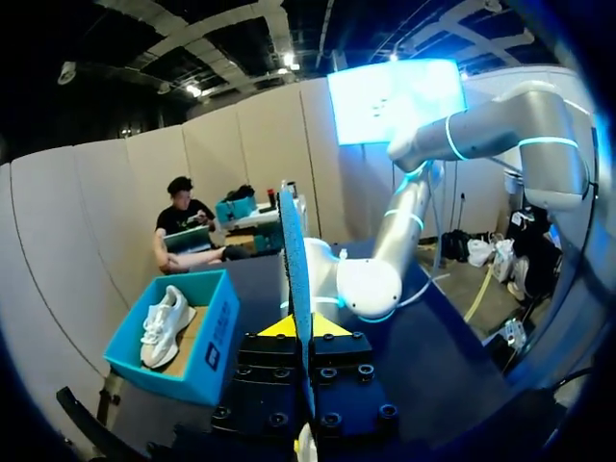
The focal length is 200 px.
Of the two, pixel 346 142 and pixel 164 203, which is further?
pixel 164 203

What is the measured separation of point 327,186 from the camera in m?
1.993

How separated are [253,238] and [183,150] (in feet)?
5.080

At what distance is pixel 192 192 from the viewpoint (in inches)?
87.78

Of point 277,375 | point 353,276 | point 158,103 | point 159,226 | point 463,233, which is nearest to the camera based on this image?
point 277,375

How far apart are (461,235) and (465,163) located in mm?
831

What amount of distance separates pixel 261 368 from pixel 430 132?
1.589ft

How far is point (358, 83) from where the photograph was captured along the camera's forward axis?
1.177 meters

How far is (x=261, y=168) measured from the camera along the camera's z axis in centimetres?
204.9

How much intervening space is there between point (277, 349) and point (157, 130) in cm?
269.1

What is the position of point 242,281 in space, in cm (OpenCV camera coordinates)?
(-24.7, 17.7, 74.9)

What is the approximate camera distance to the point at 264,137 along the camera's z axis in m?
1.908

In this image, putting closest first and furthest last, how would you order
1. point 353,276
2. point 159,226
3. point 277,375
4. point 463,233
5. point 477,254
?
point 277,375
point 353,276
point 159,226
point 477,254
point 463,233

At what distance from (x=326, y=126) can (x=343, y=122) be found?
1.052 ft

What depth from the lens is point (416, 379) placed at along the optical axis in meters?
0.308

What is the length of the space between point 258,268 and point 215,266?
0.239 meters

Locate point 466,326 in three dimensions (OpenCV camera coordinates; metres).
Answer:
(0.431, 0.245, 0.380)

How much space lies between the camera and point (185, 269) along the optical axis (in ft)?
3.842

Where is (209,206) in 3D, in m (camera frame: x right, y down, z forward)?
(-1.180, -0.359, 2.276)

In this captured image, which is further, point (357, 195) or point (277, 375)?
point (357, 195)

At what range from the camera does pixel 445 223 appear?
2011mm

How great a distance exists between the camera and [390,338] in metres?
0.430

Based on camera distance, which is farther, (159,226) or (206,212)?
(206,212)
